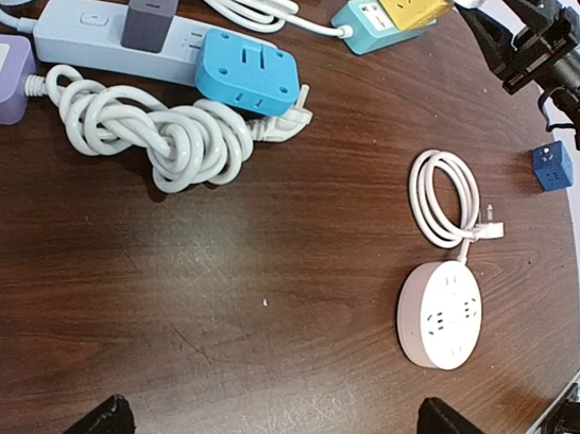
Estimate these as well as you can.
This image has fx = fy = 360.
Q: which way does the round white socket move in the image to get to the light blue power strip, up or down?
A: up
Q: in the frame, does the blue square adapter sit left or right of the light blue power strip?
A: right
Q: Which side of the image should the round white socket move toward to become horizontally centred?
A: left
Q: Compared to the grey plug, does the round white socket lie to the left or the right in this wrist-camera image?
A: right
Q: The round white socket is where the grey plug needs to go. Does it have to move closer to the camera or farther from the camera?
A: farther
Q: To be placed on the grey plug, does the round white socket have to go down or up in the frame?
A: up
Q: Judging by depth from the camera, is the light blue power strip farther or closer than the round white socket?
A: closer
